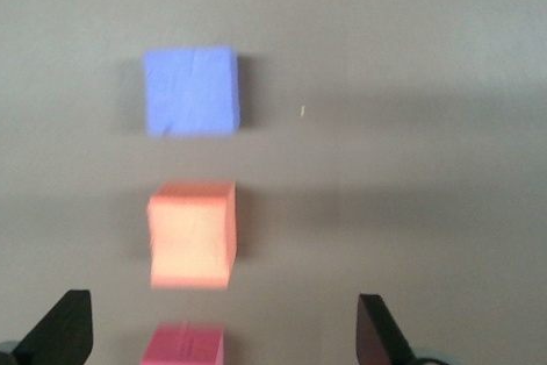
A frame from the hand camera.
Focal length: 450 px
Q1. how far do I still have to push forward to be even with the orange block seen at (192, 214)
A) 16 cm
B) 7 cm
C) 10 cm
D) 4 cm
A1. A) 16 cm

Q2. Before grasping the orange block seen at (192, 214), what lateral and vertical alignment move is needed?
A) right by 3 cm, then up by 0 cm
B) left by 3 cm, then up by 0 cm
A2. B) left by 3 cm, then up by 0 cm

